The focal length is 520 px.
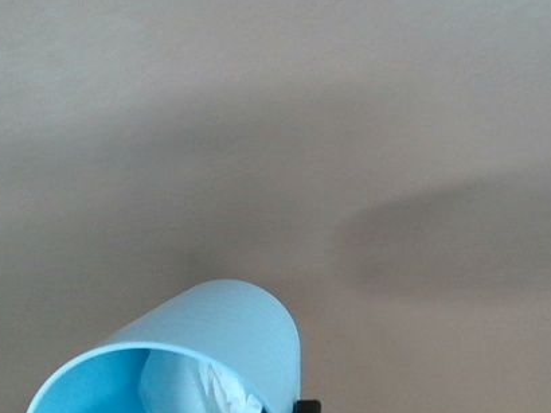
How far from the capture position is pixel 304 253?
0.303 metres

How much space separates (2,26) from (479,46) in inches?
9.82

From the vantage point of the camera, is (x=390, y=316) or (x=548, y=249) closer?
(x=548, y=249)

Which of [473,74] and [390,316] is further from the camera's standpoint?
[390,316]

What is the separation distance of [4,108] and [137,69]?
0.277 ft

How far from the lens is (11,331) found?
1.183 feet

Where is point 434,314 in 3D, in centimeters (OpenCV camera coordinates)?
(9.5, 6.4, 29.9)

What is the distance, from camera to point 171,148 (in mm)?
299

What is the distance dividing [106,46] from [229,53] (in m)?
0.066

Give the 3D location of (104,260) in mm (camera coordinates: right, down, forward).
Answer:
(-105, 34, 330)

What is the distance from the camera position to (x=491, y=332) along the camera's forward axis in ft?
0.968

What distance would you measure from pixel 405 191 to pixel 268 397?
17.1 centimetres

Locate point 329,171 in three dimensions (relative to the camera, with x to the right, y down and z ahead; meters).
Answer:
(0.030, -0.019, 0.285)

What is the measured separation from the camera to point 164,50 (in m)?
0.282

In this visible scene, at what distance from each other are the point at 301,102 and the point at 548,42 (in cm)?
12.5

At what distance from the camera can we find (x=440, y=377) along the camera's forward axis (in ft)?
1.021

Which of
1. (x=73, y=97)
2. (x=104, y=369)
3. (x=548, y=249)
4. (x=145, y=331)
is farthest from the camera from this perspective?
(x=73, y=97)

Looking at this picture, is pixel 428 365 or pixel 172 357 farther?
pixel 428 365

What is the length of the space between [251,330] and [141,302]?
186 millimetres

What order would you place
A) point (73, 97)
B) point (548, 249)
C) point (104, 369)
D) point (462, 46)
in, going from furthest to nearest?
point (73, 97)
point (548, 249)
point (462, 46)
point (104, 369)

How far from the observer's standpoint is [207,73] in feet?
0.924

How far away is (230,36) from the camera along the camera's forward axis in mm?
273

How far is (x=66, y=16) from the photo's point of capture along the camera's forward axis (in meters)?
0.287
